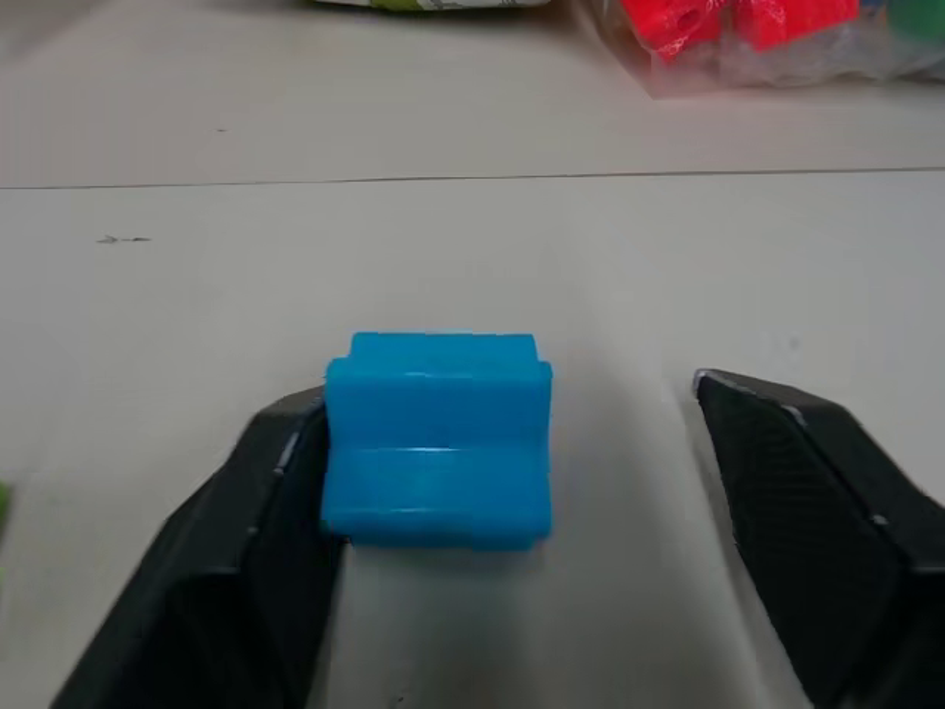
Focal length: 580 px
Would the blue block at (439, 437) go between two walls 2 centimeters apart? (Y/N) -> N
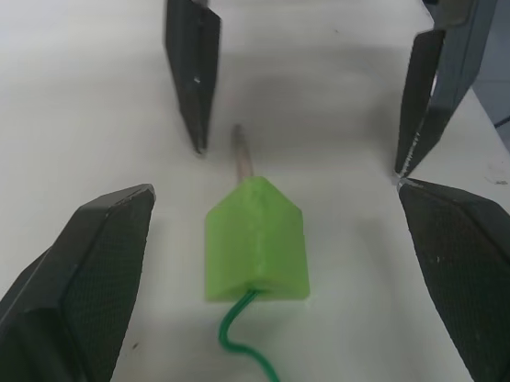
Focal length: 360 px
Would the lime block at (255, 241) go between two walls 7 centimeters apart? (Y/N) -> Y
